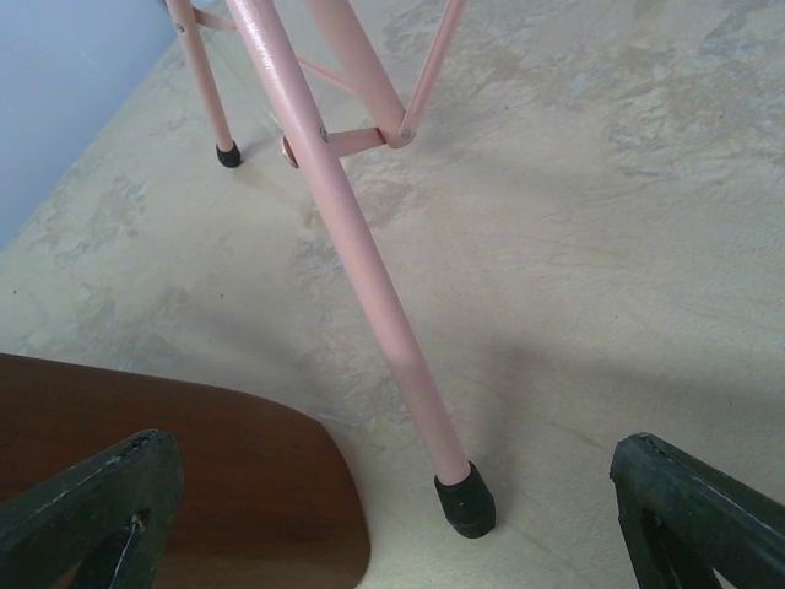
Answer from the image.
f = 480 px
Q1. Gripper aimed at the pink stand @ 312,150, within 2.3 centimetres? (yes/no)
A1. no

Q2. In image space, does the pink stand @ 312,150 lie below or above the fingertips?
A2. above

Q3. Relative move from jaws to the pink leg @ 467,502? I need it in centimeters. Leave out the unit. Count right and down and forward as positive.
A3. (2.7, 7.6, 5.4)

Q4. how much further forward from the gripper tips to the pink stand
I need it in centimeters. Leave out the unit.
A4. 8.0

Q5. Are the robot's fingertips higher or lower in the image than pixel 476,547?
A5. higher

